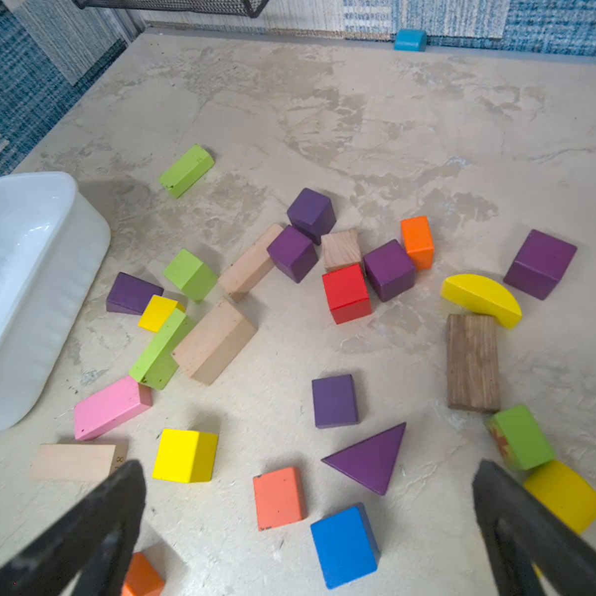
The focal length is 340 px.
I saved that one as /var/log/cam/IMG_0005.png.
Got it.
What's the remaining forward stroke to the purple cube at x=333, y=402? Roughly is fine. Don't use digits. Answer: One hundred seventeen millimetres
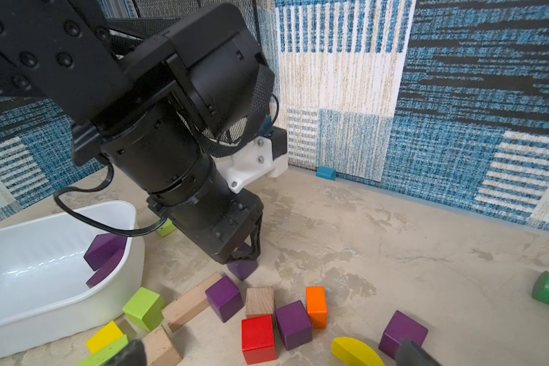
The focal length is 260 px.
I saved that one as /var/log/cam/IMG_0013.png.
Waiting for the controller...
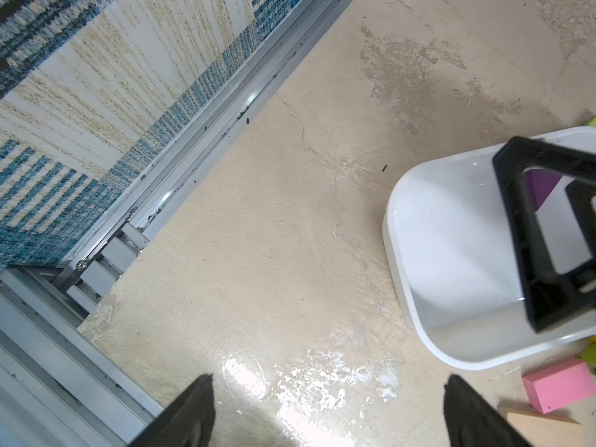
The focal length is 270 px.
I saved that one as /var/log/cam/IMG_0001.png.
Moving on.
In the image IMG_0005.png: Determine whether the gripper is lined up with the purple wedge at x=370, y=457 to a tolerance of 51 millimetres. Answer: No
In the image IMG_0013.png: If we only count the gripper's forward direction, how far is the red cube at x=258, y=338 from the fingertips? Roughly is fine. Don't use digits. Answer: One hundred five millimetres
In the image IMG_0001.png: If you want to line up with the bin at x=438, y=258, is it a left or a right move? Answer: Right
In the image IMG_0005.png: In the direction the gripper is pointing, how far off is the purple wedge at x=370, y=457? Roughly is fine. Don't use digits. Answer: Seventy-nine millimetres
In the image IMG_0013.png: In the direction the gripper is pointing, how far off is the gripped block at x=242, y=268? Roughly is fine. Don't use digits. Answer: One hundred ninety-nine millimetres
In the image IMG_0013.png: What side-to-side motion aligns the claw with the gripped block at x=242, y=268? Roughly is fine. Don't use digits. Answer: Forty millimetres to the left
